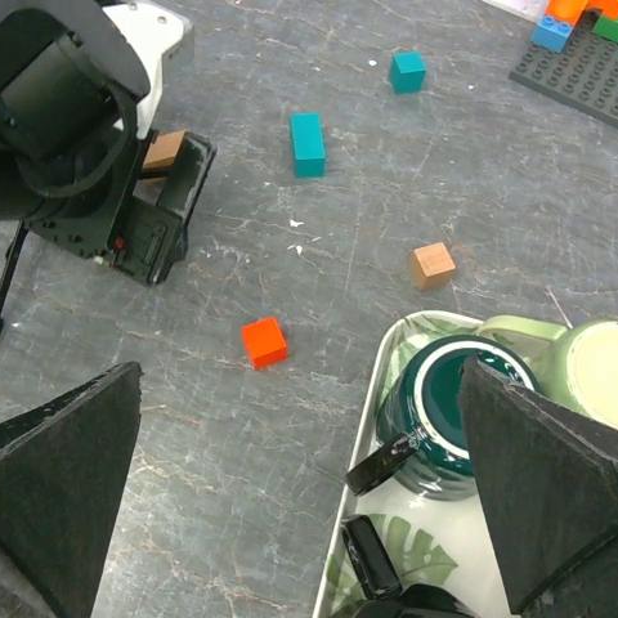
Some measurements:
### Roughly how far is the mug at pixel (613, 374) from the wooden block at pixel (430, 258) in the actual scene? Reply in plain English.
A straight line from the mug at pixel (613, 374) to the wooden block at pixel (430, 258) would be 15.5 centimeters long.

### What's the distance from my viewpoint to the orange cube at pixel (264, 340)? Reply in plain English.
The photo places the orange cube at pixel (264, 340) at a depth of 38.9 centimeters.

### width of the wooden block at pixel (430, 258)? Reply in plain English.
To fit around the wooden block at pixel (430, 258), the fingers should spread 3.2 centimeters.

